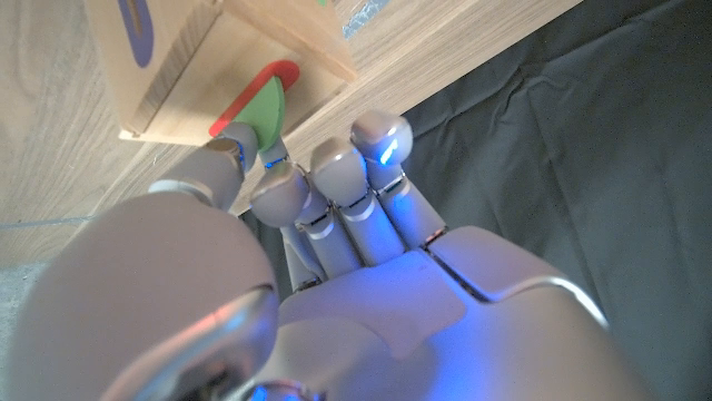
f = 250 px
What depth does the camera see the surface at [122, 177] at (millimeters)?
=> Somewhere near 320 mm.
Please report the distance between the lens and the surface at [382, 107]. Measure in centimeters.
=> The surface at [382, 107] sits about 41.7 cm away.
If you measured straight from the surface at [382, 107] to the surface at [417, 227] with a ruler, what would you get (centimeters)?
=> Roughly 36.2 cm in a straight line.
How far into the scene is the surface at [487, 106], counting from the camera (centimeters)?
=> 42.3 cm or so.
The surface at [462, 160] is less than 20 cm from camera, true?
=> no
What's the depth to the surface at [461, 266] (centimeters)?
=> 7.3 cm, roughly.
